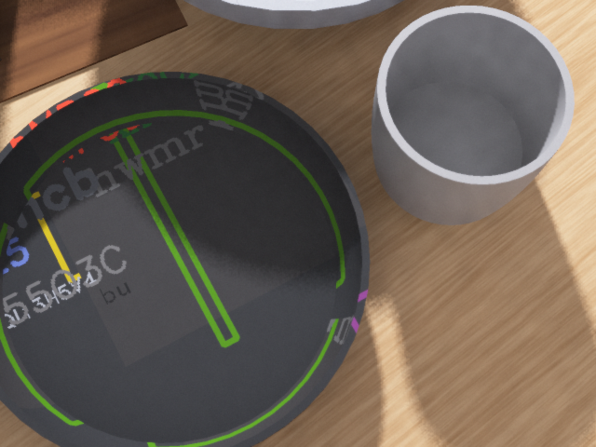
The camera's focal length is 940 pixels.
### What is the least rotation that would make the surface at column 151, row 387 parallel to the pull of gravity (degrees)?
About 90 deg

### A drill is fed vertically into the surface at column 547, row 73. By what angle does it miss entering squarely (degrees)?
About 89 deg

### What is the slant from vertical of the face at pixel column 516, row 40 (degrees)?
About 1 deg

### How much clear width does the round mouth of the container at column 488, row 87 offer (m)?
About 0.046 m

